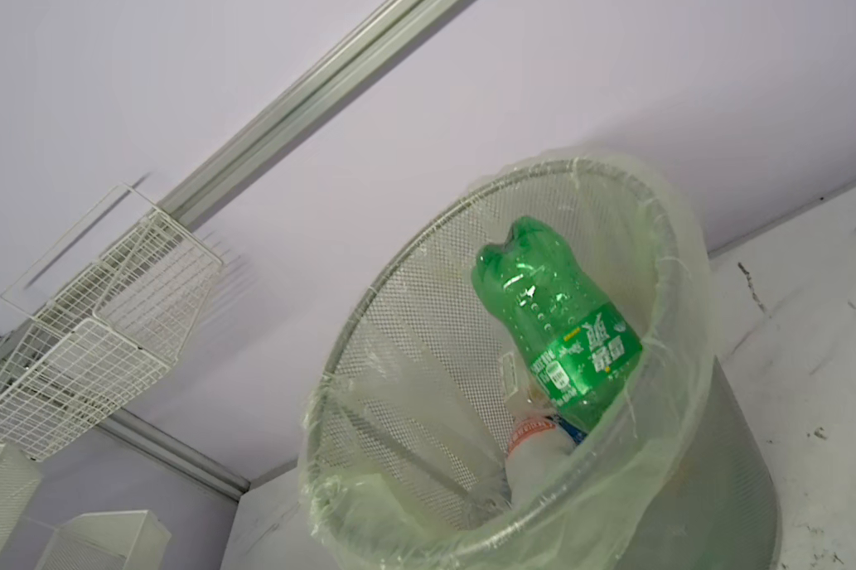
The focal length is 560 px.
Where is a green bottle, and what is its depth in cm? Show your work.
Location: (568, 326)
Opposite edges: (519, 350), (600, 289)
Apparent size = √((600 - 519)² + (350 - 289)²) = 101 px
Actual size ≈ 5.7 cm
Depth = focal length × actual size / apparent size = 560 × 5.7 / 101 = 31.6 cm
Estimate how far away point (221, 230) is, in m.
0.620
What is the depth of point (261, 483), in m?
0.945
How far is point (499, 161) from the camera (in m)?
0.572
